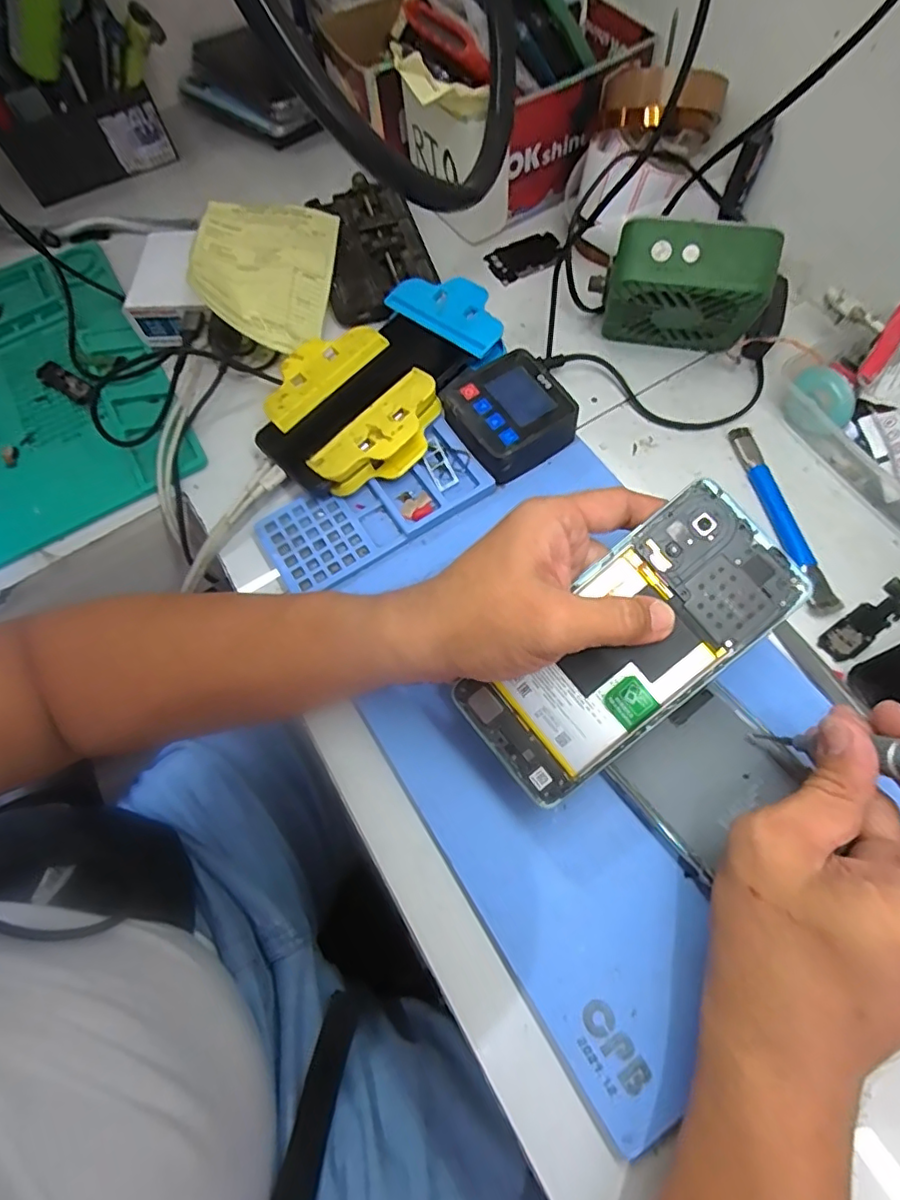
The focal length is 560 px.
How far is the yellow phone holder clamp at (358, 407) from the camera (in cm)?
38.8
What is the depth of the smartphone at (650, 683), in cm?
27.0
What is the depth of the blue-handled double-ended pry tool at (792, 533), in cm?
36.2
